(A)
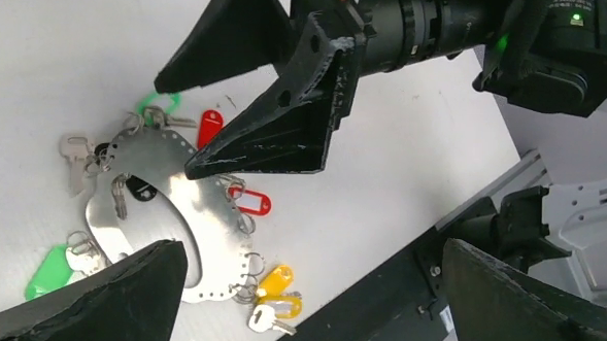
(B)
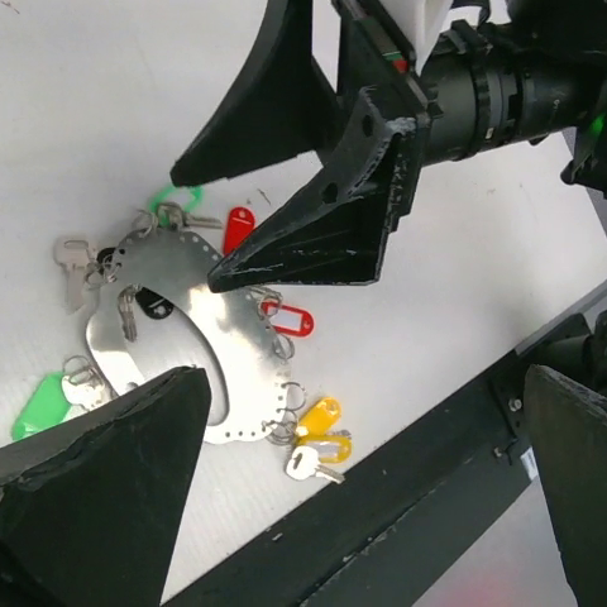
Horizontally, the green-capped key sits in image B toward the left.
